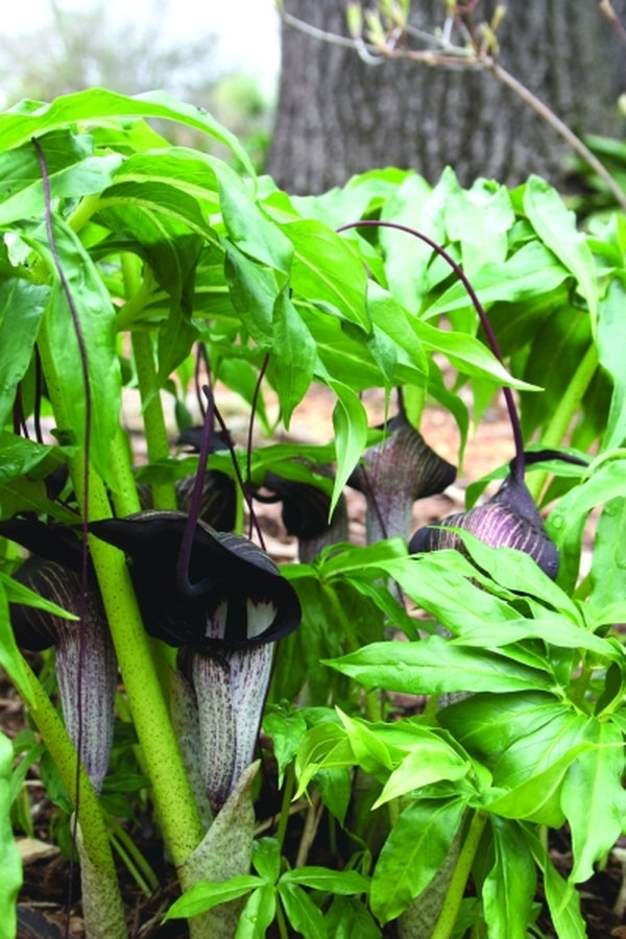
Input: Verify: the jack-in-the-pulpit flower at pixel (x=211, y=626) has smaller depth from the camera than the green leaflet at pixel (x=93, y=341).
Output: no
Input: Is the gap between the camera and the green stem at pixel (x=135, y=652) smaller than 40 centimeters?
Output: no
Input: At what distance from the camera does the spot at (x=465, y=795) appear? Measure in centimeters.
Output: 61 centimeters
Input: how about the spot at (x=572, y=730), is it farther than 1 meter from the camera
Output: no
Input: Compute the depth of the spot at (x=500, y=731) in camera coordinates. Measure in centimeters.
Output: 63 centimeters
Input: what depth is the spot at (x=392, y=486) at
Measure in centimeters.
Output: 84 centimeters
